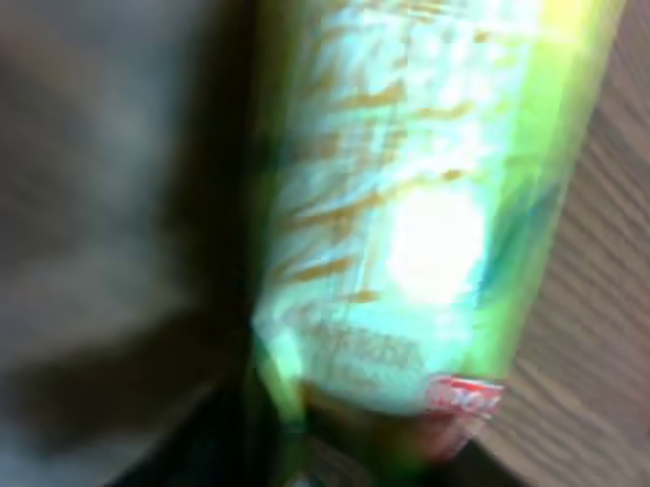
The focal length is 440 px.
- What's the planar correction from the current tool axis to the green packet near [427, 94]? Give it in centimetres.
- 1.8cm to the right, 6.3cm up
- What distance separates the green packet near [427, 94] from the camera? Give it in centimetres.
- approx. 7.2cm
